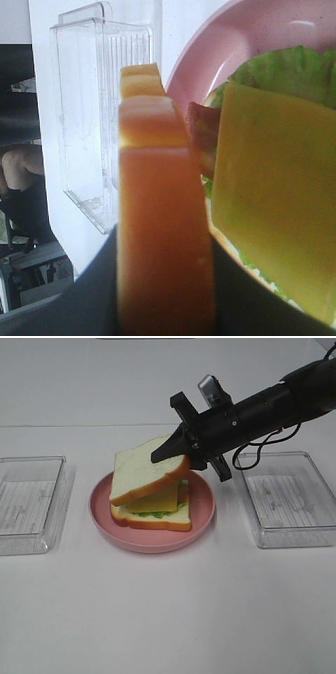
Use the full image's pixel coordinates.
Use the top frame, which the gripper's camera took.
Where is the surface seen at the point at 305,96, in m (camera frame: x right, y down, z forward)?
(0.058, -0.030, 0.150)

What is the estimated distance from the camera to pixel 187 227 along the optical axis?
0.07m

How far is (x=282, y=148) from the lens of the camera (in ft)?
0.52

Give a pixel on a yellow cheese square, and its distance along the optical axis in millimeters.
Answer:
(281,203), 163 millimeters

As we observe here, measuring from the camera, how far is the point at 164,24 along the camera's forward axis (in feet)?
0.89

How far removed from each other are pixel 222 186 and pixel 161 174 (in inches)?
4.86

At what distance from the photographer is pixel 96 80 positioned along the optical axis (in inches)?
15.48

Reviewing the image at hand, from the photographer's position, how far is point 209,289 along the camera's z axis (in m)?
0.07

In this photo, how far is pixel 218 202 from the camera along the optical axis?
198mm

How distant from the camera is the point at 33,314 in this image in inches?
51.90

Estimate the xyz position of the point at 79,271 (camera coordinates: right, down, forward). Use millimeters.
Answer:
(-152, 176, 602)

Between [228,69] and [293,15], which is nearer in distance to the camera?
[293,15]

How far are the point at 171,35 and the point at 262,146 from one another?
0.14 meters

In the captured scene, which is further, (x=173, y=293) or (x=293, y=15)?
(x=293, y=15)

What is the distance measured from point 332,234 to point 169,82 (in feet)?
0.43

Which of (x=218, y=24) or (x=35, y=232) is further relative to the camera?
(x=35, y=232)

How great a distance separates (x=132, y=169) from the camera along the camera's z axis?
0.243 feet

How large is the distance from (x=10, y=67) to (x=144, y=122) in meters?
0.97
